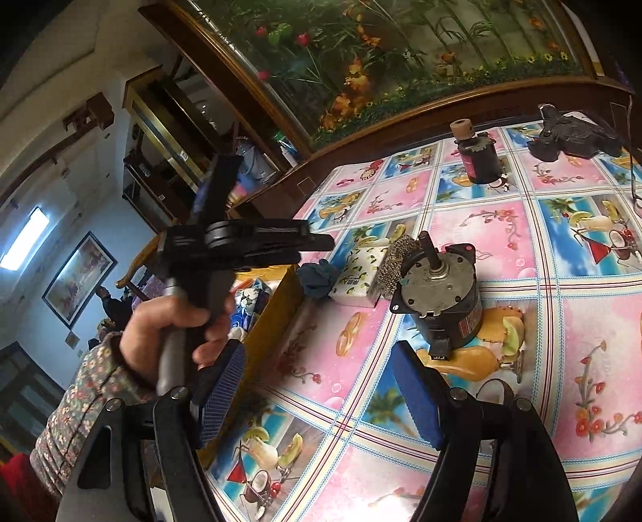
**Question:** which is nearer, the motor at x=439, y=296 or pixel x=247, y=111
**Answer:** motor at x=439, y=296

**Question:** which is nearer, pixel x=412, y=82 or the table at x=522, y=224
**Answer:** table at x=522, y=224

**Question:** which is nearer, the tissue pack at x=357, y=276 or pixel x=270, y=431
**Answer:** pixel x=270, y=431

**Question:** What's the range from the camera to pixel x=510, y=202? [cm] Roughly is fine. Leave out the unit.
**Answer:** 22

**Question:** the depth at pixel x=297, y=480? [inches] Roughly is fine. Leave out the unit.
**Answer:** 6

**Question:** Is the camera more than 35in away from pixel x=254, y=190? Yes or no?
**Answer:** Yes.

